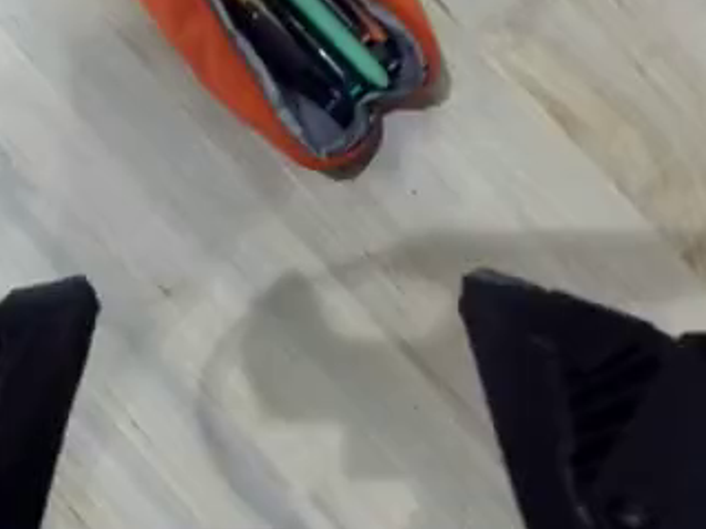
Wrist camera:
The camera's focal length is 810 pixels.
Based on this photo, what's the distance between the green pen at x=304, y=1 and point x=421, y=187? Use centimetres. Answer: Around 11.2cm
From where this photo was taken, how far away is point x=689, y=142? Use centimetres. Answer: Around 41.6cm
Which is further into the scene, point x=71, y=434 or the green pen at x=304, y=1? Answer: Point x=71, y=434
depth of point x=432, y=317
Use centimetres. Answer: Around 42.9cm
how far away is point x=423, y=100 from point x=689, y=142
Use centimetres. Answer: Around 13.1cm
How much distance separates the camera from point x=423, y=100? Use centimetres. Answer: Around 42.1cm
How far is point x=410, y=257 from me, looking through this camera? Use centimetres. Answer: Around 42.7cm
